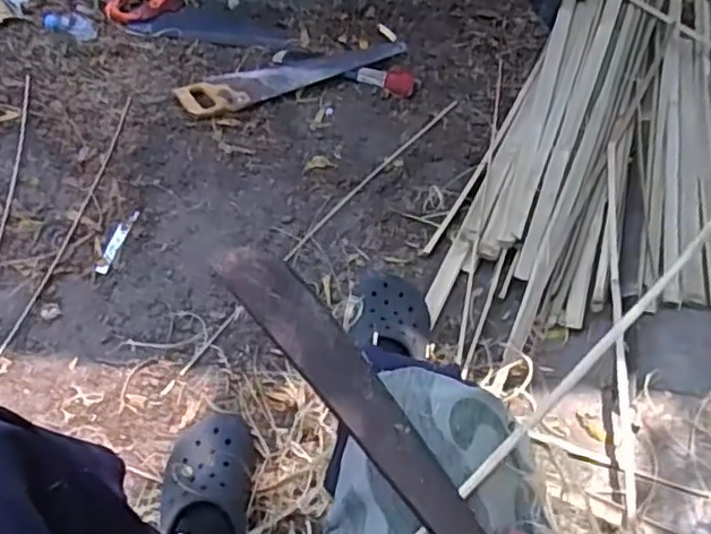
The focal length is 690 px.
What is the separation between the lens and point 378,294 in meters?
1.085

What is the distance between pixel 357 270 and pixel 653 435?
21.60 inches

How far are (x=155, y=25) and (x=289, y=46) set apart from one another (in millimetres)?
341

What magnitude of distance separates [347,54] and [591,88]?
21.71 inches

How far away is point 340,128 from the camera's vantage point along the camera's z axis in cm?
150.8

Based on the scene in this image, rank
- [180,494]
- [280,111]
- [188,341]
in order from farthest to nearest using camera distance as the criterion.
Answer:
[280,111], [188,341], [180,494]

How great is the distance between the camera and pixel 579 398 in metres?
1.103

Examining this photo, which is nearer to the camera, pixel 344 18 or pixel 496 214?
pixel 496 214

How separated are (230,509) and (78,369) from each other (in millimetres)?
383

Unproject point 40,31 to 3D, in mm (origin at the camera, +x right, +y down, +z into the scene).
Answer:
(-721, -540, 1589)

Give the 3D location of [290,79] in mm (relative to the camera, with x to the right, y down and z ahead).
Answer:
(-146, -420, 1557)

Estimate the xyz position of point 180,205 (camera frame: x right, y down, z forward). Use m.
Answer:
(-0.339, -0.120, 1.346)

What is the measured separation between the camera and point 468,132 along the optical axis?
4.921 feet

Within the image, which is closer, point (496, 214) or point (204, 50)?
point (496, 214)

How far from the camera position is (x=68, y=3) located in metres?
1.659

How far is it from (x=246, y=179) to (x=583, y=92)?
0.740 metres

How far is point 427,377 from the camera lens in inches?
20.07

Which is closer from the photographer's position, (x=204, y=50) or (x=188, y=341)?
(x=188, y=341)

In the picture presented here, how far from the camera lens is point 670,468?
1.008 m

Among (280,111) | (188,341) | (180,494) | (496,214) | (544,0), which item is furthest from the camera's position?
(544,0)

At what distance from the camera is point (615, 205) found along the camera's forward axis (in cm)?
130.5

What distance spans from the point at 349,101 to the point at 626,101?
593mm

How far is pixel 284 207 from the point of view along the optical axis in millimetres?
1348
